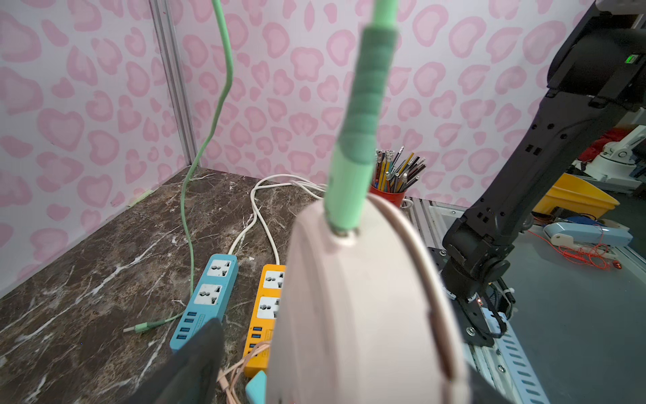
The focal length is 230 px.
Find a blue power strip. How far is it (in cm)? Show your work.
Location: (209, 299)
Edge pixels: (191, 298), (223, 313)
Size in the image = √((223 - 191)² + (313 - 298)²) = 35 px
Actual size ≈ 5.6 cm
Depth = focal length × actual size / size in the image = 230 × 5.6 / 35 = 36.8 cm
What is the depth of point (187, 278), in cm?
41.8
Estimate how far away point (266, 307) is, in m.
0.359
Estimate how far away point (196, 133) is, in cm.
75.4
